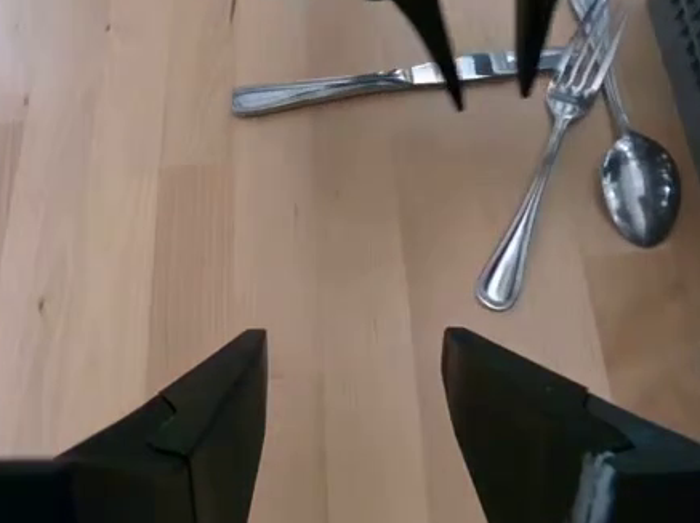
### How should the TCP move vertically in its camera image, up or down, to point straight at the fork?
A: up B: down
A

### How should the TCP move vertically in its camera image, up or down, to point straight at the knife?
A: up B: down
A

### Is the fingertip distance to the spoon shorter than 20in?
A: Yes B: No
A

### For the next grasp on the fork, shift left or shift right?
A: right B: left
A

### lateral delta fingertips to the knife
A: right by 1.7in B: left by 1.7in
B

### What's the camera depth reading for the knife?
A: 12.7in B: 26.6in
A

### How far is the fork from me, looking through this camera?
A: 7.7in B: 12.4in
B

